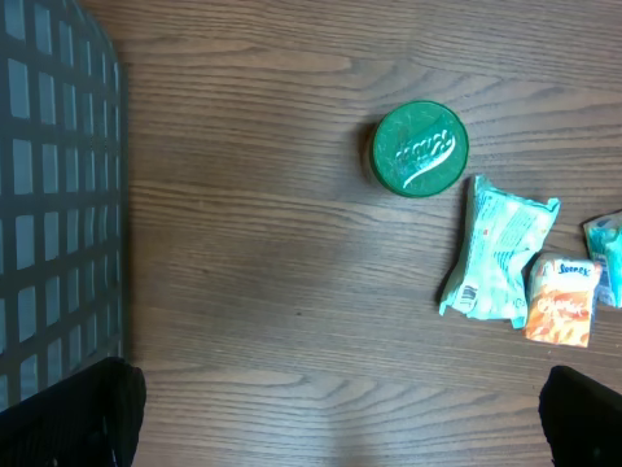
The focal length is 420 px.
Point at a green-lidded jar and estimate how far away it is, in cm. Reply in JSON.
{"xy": [420, 148], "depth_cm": 28.0}
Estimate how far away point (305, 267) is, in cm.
37.7
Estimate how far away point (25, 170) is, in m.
0.202
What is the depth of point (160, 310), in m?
0.379
